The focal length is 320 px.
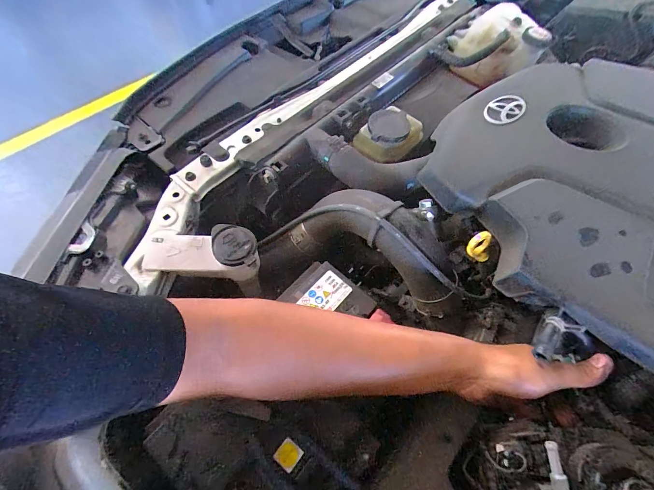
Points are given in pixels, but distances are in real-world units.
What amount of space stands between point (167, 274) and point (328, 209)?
223 millimetres

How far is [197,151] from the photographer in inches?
19.60

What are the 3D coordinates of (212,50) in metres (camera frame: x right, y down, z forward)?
(-0.218, -0.370, 0.606)

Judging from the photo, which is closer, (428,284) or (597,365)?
(597,365)

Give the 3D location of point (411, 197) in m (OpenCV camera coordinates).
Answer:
(0.122, -0.070, 0.464)

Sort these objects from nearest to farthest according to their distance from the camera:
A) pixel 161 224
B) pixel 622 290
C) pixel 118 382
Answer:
1. pixel 118 382
2. pixel 622 290
3. pixel 161 224

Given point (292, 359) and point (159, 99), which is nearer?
point (292, 359)

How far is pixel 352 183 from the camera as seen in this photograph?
485mm

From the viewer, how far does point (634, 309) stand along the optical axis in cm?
30.2

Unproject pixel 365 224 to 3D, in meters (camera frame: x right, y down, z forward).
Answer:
(0.048, -0.026, 0.400)

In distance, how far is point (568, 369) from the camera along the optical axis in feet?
0.98

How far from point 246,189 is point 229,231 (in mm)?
114

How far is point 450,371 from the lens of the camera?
304mm

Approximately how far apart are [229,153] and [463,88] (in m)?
0.46

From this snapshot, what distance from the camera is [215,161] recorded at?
48.4 cm

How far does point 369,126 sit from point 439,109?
21.6 centimetres

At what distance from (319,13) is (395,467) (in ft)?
2.75

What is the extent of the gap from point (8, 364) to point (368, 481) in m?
0.31

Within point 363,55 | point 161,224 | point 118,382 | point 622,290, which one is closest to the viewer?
point 118,382

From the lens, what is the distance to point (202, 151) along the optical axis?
0.49 meters

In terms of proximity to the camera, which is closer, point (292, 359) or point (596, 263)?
point (292, 359)

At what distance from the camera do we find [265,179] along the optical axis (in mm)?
477

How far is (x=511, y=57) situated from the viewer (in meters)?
0.61
